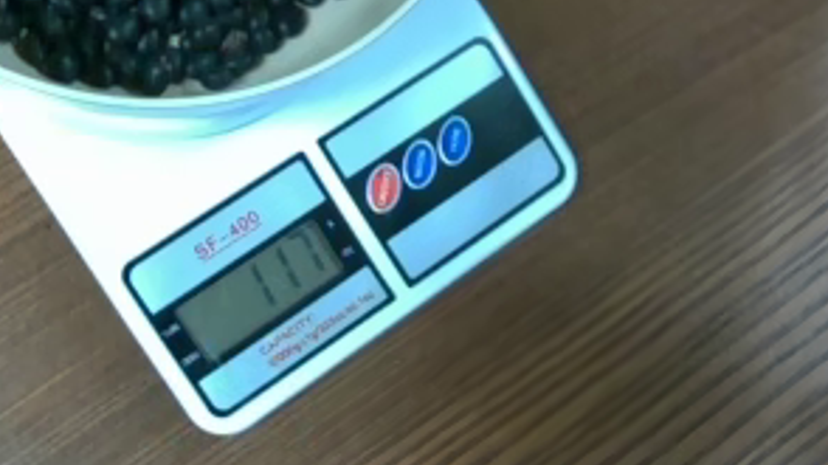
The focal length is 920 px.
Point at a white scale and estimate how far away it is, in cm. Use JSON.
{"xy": [271, 235], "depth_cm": 28.3}
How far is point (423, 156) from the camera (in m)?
0.295
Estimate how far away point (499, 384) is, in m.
0.310
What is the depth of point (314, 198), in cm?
28.7
